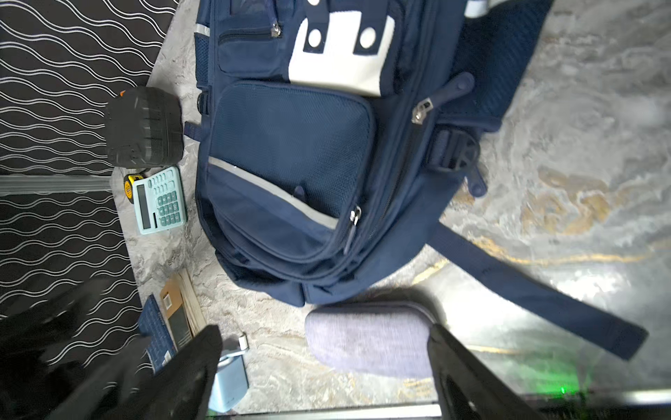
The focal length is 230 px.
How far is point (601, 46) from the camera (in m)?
0.160
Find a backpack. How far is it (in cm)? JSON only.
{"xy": [352, 97], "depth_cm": 19.3}
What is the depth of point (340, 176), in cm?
20.2
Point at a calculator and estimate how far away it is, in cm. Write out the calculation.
Pixel: (157, 191)
Edge pixels: (152, 174), (165, 229)
Size in the image = √((165 − 152)² + (229 − 174)²) = 57 px
Actual size ≈ 11.8 cm
Depth = focal length × actual size / size in the image = 230 × 11.8 / 57 = 47.6 cm
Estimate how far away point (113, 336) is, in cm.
68.1
